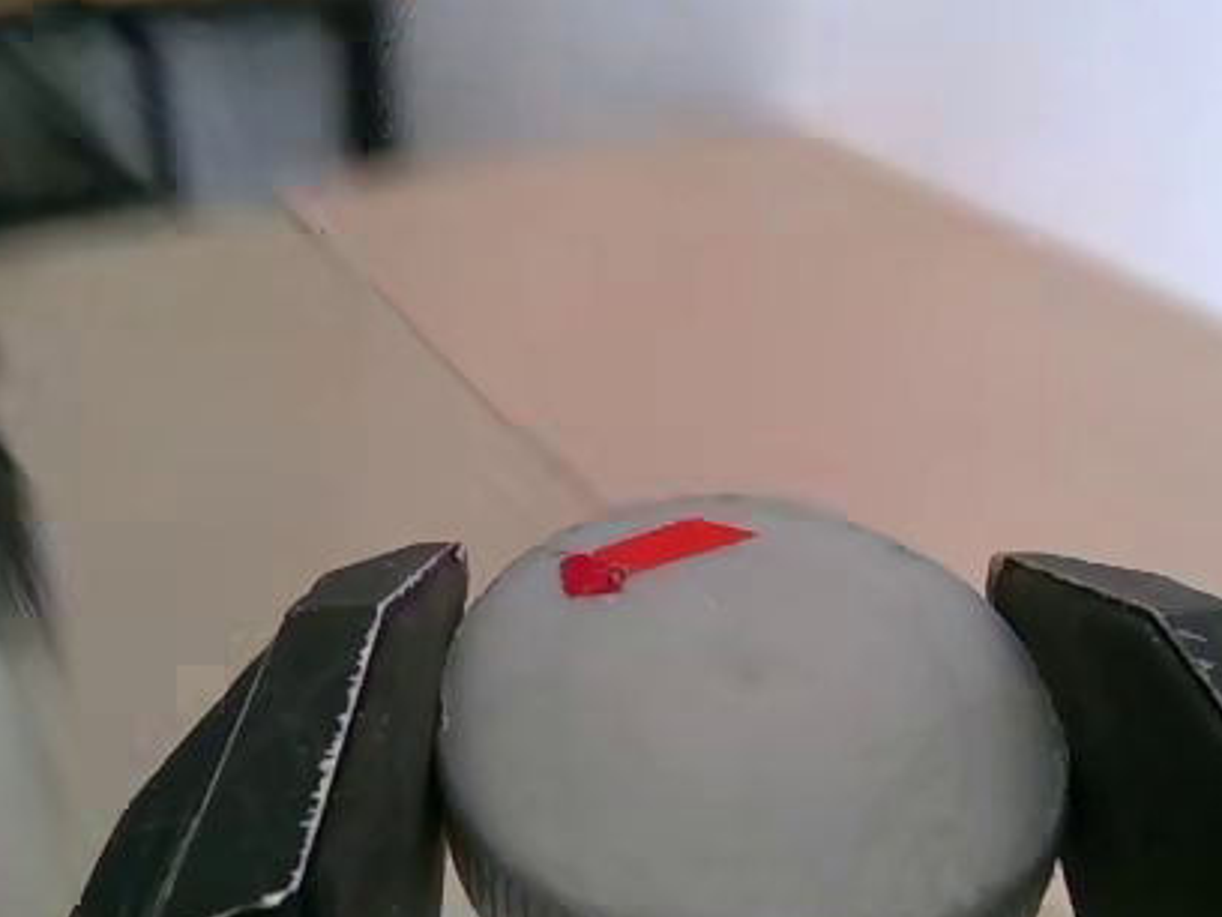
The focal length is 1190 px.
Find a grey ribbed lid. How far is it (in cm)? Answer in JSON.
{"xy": [759, 780], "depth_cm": 8.0}
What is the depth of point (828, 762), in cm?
8.1
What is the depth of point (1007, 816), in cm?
7.8
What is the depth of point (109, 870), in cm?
6.2
